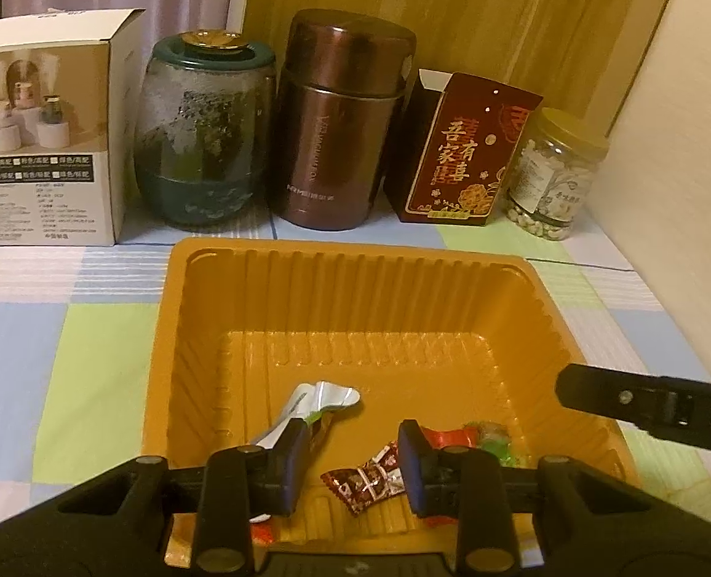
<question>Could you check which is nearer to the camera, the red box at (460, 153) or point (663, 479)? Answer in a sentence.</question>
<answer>For the red box at (460, 153) versus point (663, 479), closer to the camera is point (663, 479).</answer>
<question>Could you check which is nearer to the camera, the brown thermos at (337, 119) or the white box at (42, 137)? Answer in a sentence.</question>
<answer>For the brown thermos at (337, 119) versus the white box at (42, 137), closer to the camera is the white box.</answer>
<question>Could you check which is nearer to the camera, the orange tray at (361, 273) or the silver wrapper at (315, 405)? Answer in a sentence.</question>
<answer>For the orange tray at (361, 273) versus the silver wrapper at (315, 405), closer to the camera is the silver wrapper.</answer>
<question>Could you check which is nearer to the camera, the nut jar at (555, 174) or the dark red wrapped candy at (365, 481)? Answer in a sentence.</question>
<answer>For the nut jar at (555, 174) versus the dark red wrapped candy at (365, 481), closer to the camera is the dark red wrapped candy.</answer>
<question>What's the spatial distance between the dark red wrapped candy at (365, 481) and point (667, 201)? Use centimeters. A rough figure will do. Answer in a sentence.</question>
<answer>The dark red wrapped candy at (365, 481) and point (667, 201) are 52 centimeters apart.</answer>
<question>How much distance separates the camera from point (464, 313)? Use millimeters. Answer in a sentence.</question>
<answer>From where the picture was taken, point (464, 313) is about 364 millimeters away.</answer>
